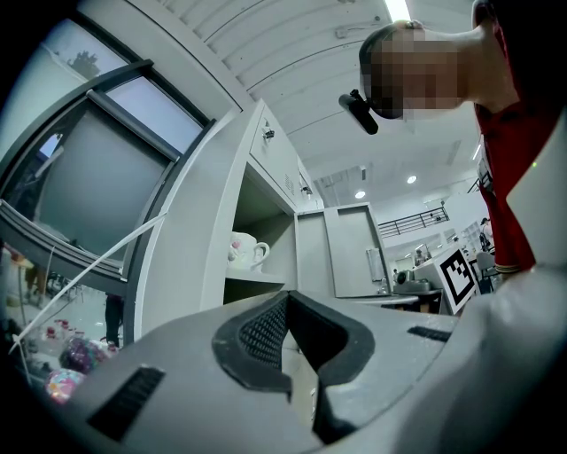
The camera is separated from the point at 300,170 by 68.5 centimeters.
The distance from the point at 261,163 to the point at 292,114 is 163.6 centimeters.
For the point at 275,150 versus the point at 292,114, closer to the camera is the point at 275,150.
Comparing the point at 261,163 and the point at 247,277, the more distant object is the point at 261,163.
